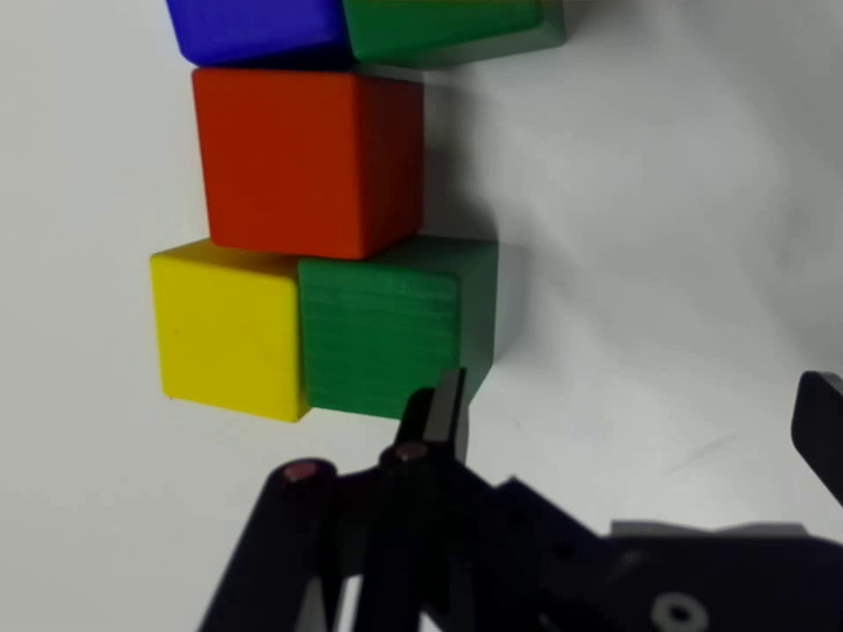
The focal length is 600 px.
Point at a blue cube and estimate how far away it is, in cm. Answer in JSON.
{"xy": [257, 33], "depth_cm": 15.8}
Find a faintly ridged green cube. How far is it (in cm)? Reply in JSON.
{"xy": [398, 308], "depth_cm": 17.5}
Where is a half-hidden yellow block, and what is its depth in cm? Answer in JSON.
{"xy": [226, 288], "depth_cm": 18.5}
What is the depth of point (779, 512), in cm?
22.9
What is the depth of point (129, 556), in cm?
31.0
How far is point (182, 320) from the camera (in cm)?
19.1
